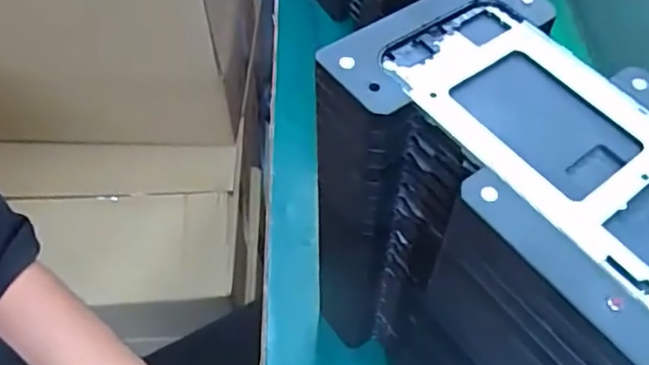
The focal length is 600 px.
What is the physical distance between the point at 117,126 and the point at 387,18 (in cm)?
70.8

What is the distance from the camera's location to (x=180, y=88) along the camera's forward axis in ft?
2.740

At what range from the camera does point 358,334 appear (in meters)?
0.443

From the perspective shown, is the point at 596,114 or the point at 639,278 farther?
the point at 596,114

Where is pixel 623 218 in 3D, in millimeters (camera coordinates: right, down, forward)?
(109, 13, 208)

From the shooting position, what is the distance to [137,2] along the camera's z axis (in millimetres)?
722

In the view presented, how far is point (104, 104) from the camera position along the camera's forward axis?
85.0 centimetres

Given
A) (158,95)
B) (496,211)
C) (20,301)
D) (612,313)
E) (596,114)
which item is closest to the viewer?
(612,313)

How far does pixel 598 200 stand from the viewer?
0.209m

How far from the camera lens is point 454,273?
0.240 m

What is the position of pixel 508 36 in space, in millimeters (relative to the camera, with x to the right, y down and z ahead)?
(83, -66, 261)

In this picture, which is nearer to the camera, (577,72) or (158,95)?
(577,72)

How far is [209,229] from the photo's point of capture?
2.917ft

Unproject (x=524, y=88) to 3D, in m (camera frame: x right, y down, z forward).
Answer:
(0.086, -0.040, 0.246)

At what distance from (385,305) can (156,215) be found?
56.4cm

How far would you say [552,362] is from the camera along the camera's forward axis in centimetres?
21.2

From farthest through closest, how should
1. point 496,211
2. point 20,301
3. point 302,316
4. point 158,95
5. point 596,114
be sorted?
point 158,95 > point 302,316 > point 20,301 > point 596,114 > point 496,211

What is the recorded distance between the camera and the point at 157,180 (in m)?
0.895

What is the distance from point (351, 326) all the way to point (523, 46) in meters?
0.255

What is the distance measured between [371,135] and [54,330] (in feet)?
0.896

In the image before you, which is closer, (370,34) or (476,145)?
(476,145)

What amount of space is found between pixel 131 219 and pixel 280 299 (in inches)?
18.97

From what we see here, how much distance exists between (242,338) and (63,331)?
27.8 cm
